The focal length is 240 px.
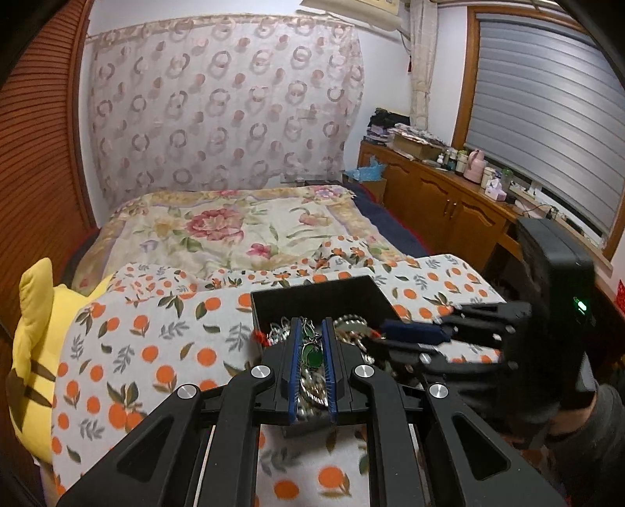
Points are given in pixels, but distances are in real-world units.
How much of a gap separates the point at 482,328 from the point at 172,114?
2.04 m

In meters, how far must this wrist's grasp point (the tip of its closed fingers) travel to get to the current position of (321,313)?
0.13

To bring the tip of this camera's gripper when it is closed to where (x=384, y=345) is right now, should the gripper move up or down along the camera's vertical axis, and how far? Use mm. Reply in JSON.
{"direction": "down", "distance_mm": 22}

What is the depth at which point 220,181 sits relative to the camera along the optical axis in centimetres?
181.0

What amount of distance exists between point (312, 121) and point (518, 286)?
2.05 metres

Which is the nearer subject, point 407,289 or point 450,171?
point 407,289

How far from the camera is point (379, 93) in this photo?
1755 millimetres

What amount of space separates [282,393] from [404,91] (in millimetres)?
2607

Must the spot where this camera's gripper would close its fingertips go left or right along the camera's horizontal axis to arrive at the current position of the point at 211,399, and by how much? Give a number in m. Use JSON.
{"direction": "left", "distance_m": 0.035}

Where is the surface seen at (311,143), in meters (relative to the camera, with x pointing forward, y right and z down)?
(1.837, -0.002, -1.029)

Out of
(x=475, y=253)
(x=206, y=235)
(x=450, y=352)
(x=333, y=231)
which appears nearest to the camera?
(x=450, y=352)

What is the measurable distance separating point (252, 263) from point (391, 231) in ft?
2.14

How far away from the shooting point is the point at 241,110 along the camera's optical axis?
4.997ft

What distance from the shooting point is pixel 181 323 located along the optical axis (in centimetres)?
24.1

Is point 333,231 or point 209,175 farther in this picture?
point 209,175

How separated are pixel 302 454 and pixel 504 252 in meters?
1.57

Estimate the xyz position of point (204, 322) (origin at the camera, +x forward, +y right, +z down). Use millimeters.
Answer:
(247, -122, 65)

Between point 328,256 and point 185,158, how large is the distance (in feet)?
5.23

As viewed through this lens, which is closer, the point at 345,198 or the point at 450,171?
the point at 345,198

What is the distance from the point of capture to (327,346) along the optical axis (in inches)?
3.78

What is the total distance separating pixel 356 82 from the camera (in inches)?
64.19

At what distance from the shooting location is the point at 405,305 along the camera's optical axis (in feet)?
1.01

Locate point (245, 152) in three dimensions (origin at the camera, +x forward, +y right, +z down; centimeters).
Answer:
(174.9, -53.8, -91.9)

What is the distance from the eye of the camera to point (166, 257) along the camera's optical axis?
741mm

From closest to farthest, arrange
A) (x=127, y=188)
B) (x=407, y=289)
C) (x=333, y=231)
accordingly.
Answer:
(x=407, y=289), (x=333, y=231), (x=127, y=188)

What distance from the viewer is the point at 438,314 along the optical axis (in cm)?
30.0

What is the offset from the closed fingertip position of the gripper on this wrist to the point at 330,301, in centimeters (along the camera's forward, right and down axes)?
(12.4, 2.0, 0.3)
